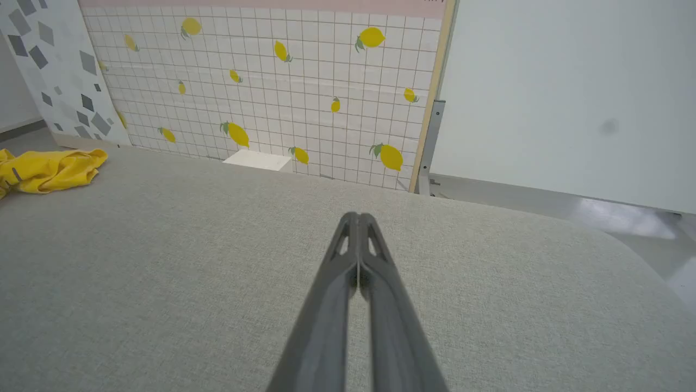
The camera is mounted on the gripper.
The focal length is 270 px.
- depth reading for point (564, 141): 91.8 cm
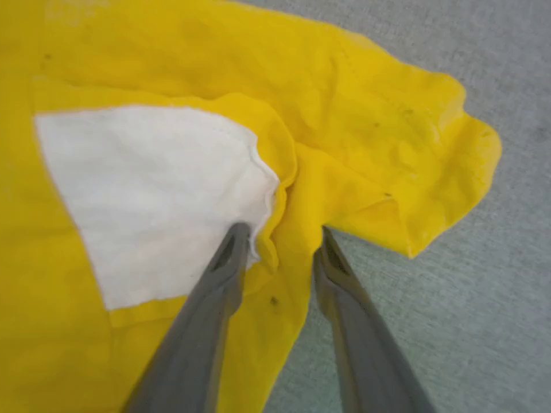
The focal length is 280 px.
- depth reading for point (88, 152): 10.1 cm
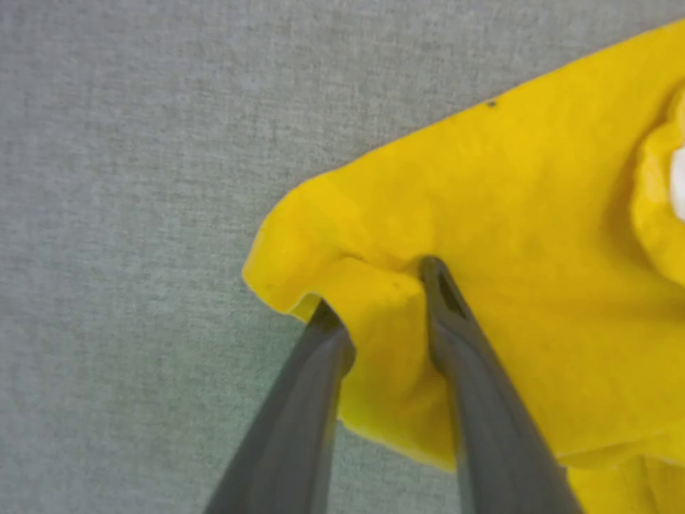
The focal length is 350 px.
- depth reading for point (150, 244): 10.3 cm
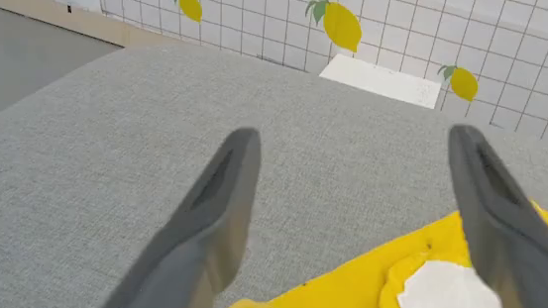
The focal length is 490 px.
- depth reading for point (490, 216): 8.0 cm
